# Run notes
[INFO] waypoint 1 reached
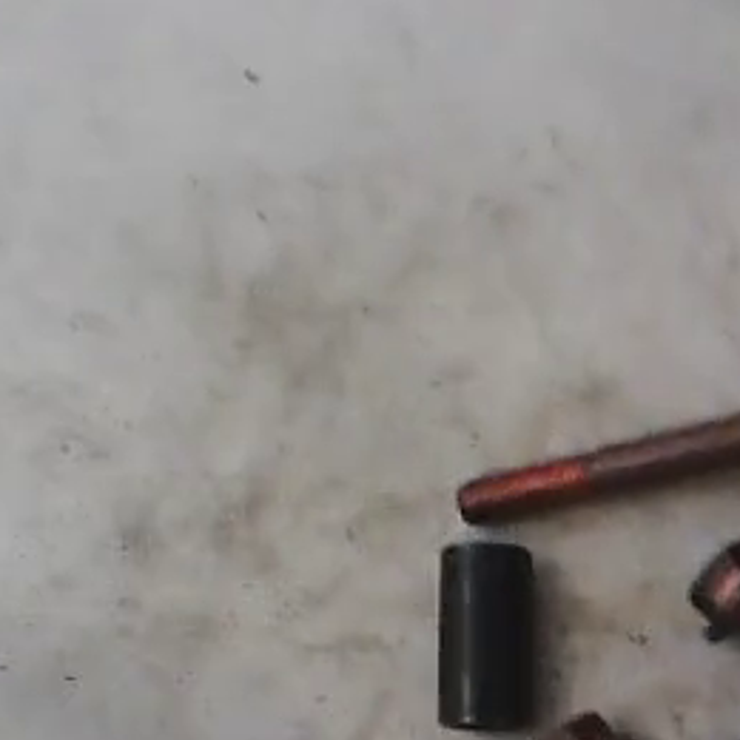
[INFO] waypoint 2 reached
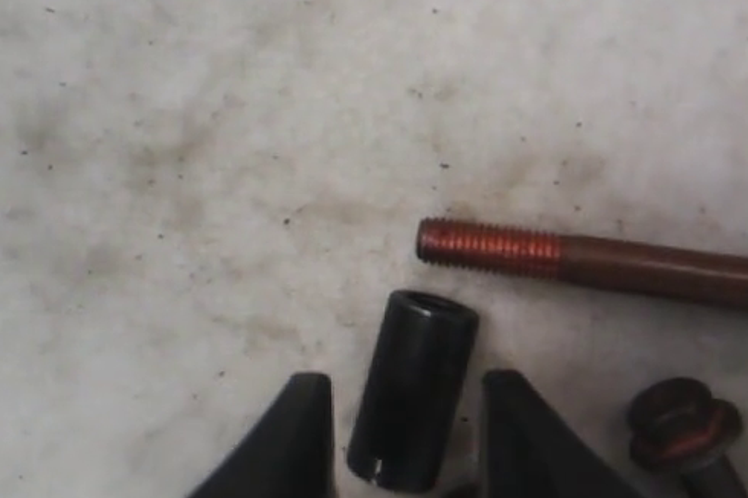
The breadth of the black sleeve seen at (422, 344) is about 17 mm.
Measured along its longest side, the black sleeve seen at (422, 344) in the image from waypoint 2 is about 36 mm.
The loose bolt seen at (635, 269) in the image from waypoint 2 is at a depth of 134 mm.
